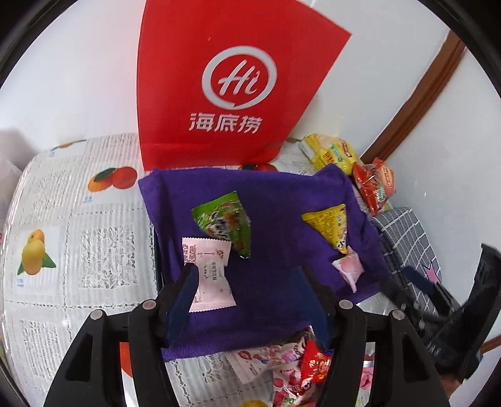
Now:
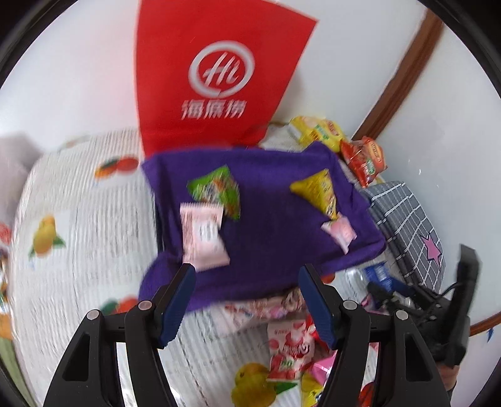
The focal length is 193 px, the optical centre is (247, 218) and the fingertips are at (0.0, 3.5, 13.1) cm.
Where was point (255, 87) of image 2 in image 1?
[275, 102]
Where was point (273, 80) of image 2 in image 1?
[295, 96]
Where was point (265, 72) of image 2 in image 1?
[287, 86]
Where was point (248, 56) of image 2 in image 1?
[271, 66]
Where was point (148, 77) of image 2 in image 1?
[153, 80]
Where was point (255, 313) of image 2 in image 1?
[270, 359]
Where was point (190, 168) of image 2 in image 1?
[194, 192]
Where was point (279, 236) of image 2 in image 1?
[289, 273]
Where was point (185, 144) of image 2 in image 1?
[190, 159]
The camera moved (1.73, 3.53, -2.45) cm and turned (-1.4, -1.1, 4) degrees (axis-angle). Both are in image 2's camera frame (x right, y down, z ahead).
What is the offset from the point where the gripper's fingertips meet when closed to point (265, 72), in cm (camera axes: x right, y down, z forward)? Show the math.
Same point in image 1: (287, 86)
Lens distortion: too large to triangulate
Estimated depth ≈ 21.4 cm
Right of the camera ≈ 2.5 cm
Down from the camera ≈ -20.6 cm
Offset = (right, down, depth) - fingertips = (2.5, -20.6, 21.4) - (0.0, 3.5, 13.1) = (2.5, -24.1, 8.3) cm
Between the fingers? no
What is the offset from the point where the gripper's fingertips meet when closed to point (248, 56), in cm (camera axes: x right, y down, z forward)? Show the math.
Same point in image 1: (271, 66)
Lens distortion: too large to triangulate
Estimated depth ≈ 18.5 cm
Right of the camera ≈ 0.2 cm
Down from the camera ≈ -21.1 cm
Offset = (right, down, depth) - fingertips = (0.2, -21.1, 18.5) - (0.0, 3.5, 13.1) = (0.2, -24.6, 5.4) cm
Between the fingers? no
